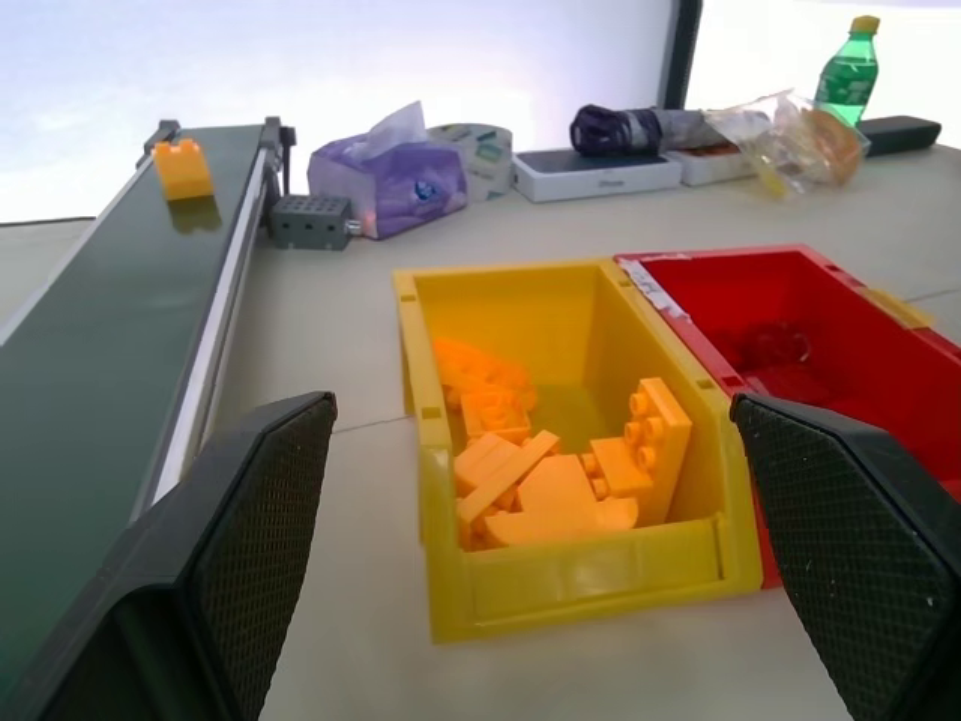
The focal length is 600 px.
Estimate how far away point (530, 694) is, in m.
0.20
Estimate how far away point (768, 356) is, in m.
0.32
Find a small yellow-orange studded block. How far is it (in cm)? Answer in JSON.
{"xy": [182, 165], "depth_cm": 41.7}
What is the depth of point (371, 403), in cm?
33.4
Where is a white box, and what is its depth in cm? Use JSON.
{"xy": [545, 173], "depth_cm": 60.5}
